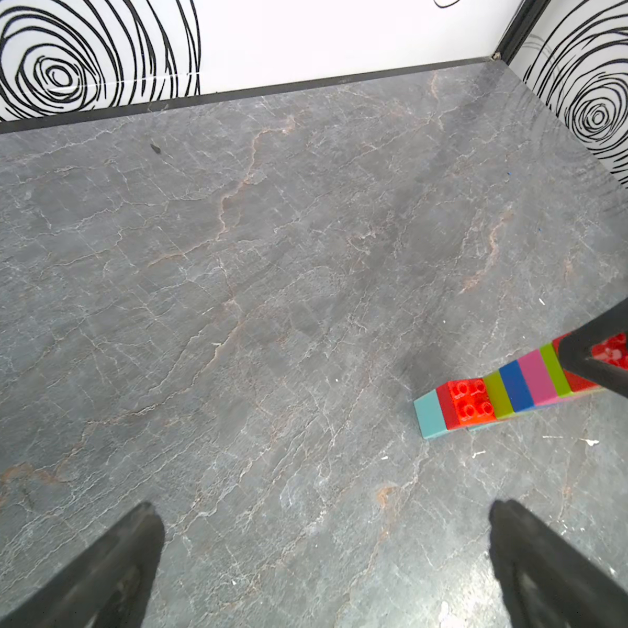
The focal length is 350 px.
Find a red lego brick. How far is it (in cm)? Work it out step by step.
Position in the image: (470, 411)
Endpoints: (441, 408), (488, 397)
Apparent size = √((488 − 441)² + (408 − 397)²) = 48 px
Physical size ≈ 3.5 cm
Distance = focal length × physical size ÷ apparent size = 350 × 3.5 ÷ 48 = 25.5 cm
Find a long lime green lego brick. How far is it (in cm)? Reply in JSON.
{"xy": [546, 349], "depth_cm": 22.4}
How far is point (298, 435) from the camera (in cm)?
28.2
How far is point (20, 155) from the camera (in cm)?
32.2
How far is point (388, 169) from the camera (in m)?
0.447
